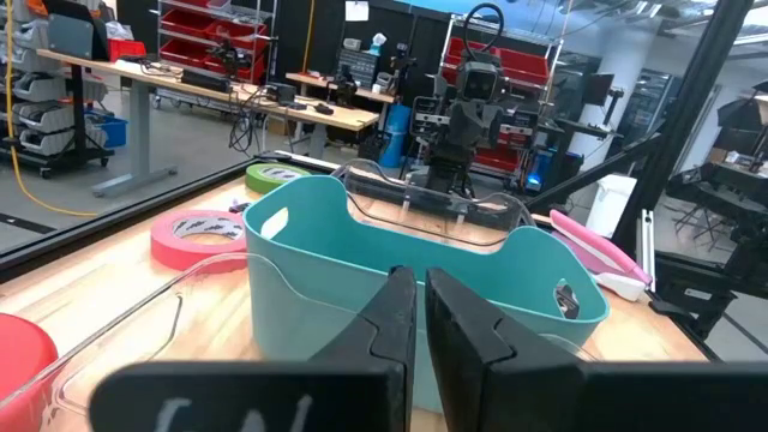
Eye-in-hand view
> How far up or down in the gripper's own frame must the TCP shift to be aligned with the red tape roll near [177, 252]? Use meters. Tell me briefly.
You'd move 0.116 m down.
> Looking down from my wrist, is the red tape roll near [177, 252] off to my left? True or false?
true
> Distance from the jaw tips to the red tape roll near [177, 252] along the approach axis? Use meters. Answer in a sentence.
Depth-wise, along the approach, the red tape roll near [177, 252] lies in front of the fingers by 0.273 m.
